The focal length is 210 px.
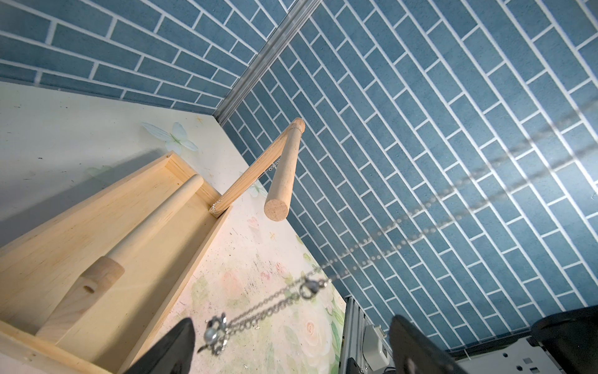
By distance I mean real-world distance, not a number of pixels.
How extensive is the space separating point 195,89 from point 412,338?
0.649 metres

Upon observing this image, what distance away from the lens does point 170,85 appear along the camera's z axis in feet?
1.610

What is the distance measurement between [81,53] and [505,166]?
874mm

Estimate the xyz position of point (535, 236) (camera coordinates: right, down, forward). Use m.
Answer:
(0.603, 0.082, 0.517)

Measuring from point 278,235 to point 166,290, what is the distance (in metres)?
0.323

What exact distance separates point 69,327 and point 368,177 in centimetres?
62.5

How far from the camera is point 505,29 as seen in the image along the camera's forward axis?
44.8 centimetres

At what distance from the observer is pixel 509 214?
52.4cm

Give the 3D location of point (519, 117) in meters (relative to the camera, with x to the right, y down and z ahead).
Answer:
(0.515, -0.176, 0.473)

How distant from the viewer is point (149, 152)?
39.6 cm

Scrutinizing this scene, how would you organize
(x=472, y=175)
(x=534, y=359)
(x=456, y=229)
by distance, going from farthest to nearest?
1. (x=456, y=229)
2. (x=472, y=175)
3. (x=534, y=359)

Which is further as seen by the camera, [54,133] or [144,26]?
[144,26]

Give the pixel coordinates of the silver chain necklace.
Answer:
[309,289]

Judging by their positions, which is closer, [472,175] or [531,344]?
[531,344]

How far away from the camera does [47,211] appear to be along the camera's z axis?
24.3 cm

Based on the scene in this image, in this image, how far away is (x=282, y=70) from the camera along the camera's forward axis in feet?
2.052

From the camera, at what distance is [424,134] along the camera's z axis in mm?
544

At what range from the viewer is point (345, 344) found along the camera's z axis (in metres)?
0.550
